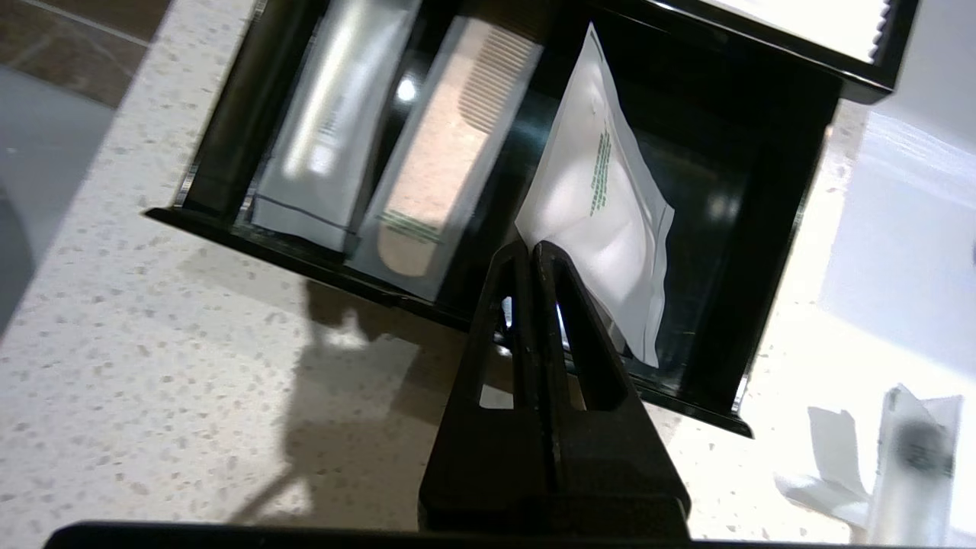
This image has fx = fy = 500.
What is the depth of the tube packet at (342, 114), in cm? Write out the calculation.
Actual span ~ 3.6 cm
Opposite edges: (292, 100), (379, 125)
Apparent span = sqrt((379 - 292)**2 + (125 - 100)**2) = 91 px
Depth = focal length * actual span / apparent span = 500 * 3.6 / 91 = 19.8 cm
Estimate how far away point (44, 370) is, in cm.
19.9
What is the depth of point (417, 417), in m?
0.20
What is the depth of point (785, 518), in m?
0.21
